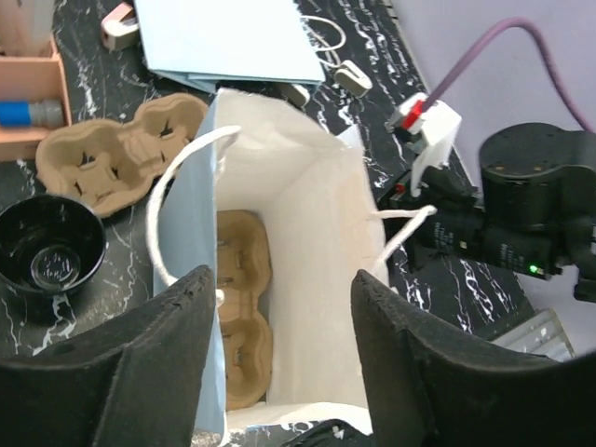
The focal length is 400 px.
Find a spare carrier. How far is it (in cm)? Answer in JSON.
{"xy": [119, 154], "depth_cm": 46.4}
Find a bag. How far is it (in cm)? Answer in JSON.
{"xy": [309, 213], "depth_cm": 37.3}
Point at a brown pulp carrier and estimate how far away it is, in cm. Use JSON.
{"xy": [243, 279], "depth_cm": 47.9}
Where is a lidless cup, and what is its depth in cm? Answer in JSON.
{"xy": [47, 245], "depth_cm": 40.9}
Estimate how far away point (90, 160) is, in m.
0.47
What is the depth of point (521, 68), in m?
0.71
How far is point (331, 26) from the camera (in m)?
0.75
